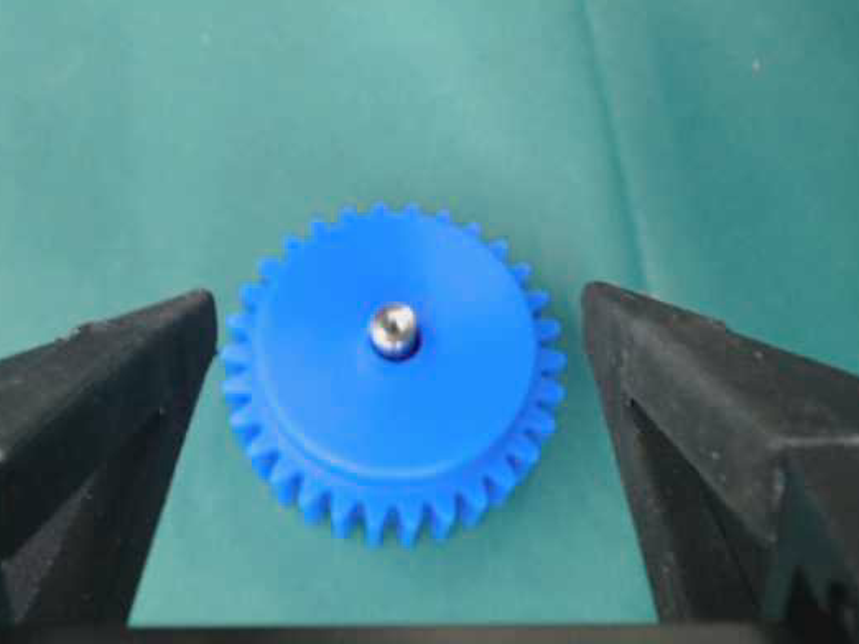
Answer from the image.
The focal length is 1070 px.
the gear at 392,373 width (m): 0.091
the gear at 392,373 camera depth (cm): 27.0
